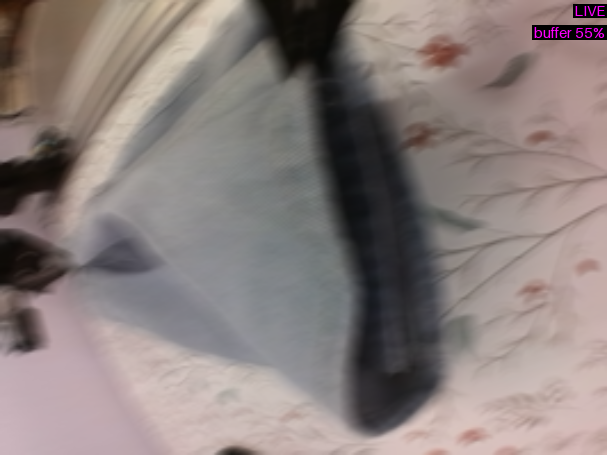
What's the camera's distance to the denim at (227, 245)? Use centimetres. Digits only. 13
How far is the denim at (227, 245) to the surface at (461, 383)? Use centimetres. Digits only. 17
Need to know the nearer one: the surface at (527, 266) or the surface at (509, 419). surface at (527, 266)
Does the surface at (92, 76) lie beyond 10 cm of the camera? Yep
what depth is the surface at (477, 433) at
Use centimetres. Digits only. 18
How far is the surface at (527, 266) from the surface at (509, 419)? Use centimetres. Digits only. 11
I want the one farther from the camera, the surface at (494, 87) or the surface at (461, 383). surface at (461, 383)
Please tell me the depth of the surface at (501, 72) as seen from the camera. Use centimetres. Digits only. 12
